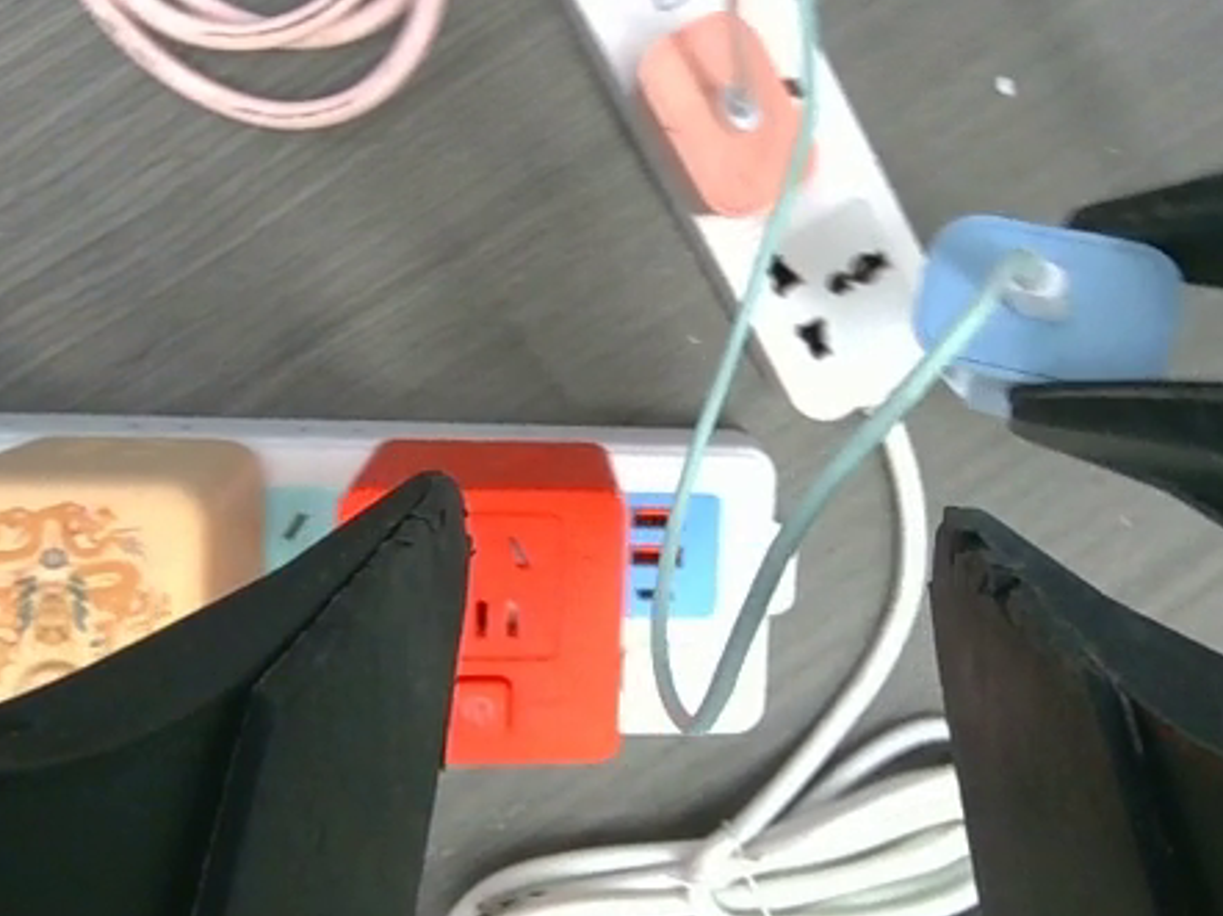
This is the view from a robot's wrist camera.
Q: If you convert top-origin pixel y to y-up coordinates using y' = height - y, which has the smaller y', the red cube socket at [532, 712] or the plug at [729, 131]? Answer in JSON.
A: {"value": "the red cube socket"}
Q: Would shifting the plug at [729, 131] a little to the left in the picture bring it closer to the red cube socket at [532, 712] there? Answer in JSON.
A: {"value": "yes"}
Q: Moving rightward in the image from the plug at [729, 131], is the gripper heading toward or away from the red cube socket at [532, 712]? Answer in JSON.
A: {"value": "away from"}
